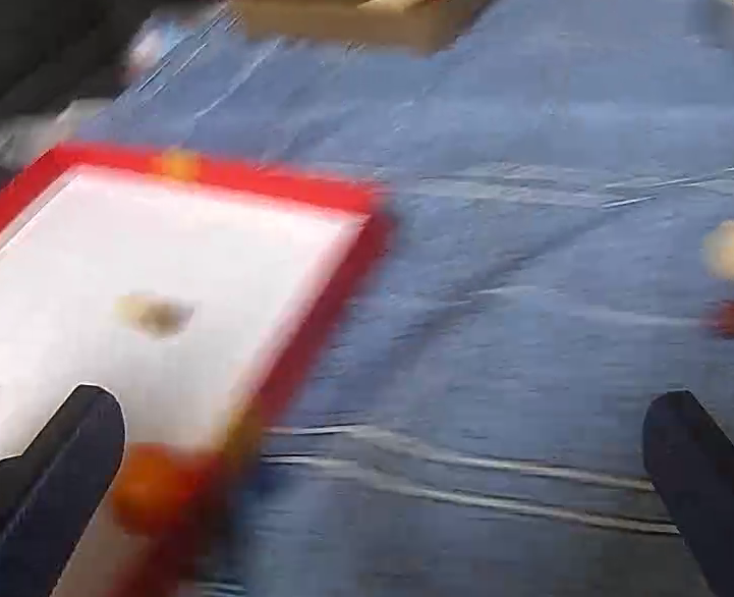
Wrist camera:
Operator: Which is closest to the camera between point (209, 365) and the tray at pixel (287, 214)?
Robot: The closer one is point (209, 365).
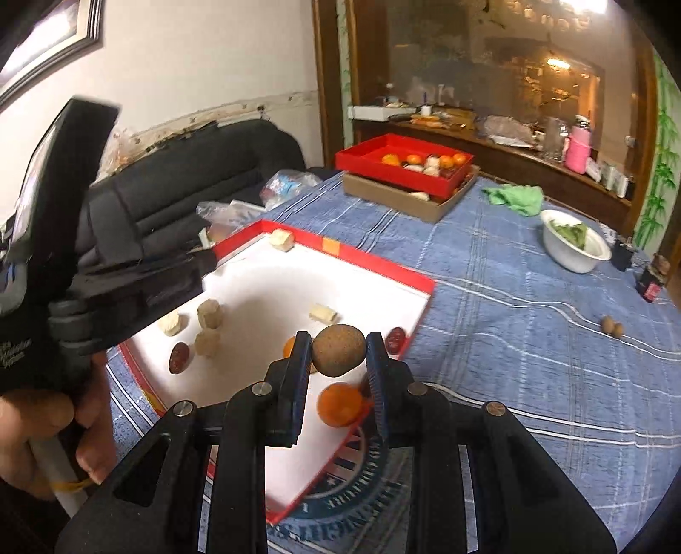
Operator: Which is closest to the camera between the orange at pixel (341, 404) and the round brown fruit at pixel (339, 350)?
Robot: The closer one is the round brown fruit.
